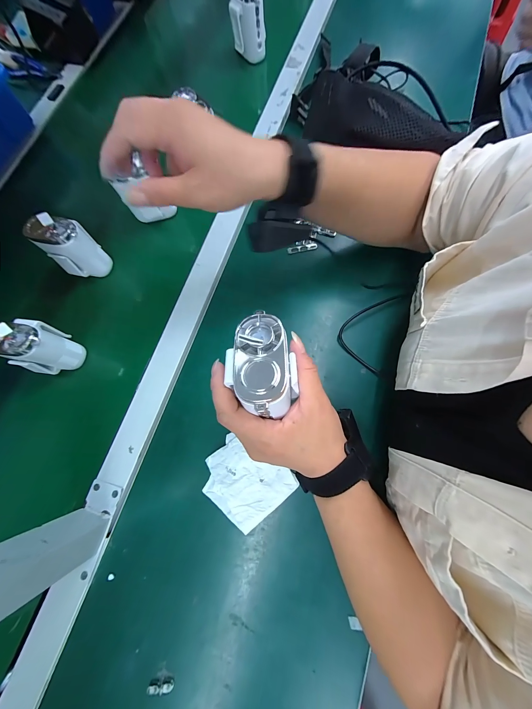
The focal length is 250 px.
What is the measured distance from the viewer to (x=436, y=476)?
17.7 centimetres

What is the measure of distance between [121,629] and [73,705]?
0.228ft

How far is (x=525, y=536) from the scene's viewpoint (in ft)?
0.432

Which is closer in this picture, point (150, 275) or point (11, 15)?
point (150, 275)

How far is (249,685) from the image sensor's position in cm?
25.3

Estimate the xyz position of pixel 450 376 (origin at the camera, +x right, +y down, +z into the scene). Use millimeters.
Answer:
(141, 17, 195)

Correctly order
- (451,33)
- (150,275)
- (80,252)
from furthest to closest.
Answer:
(451,33), (150,275), (80,252)

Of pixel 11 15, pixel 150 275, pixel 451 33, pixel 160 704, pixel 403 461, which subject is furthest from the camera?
pixel 451 33

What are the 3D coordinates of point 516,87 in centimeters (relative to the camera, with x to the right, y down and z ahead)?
(56.3, -59.9, 57.0)

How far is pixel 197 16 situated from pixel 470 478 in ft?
4.034

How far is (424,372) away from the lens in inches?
8.48

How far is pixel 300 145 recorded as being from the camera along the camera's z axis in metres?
0.205

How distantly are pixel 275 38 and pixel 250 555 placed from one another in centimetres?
115.8

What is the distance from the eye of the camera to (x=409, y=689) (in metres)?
0.203

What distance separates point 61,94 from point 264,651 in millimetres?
958

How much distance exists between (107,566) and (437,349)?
0.406 metres

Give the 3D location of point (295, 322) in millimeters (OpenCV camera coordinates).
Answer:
(40, -45, 349)

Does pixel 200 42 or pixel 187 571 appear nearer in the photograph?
pixel 187 571

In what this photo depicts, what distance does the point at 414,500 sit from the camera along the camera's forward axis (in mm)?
186

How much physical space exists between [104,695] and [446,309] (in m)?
0.496

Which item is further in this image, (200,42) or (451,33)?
(200,42)

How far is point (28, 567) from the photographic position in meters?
0.199

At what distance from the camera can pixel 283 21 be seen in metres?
0.655
